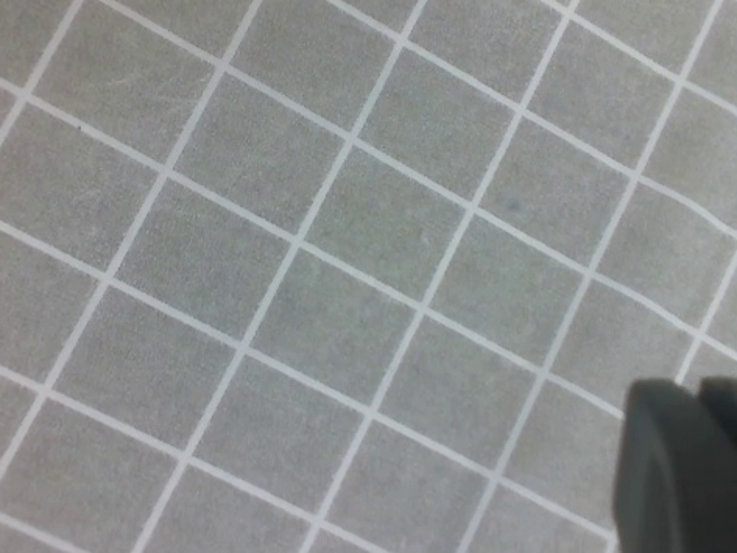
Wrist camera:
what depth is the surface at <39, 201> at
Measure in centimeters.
29.0 centimeters
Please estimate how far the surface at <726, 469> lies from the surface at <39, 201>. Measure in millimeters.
247 millimeters
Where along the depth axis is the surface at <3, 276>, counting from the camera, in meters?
0.286 meters
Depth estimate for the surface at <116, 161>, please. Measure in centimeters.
29.6 centimeters
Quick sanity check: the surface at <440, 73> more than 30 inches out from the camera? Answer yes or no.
no
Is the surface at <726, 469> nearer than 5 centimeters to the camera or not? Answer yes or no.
no
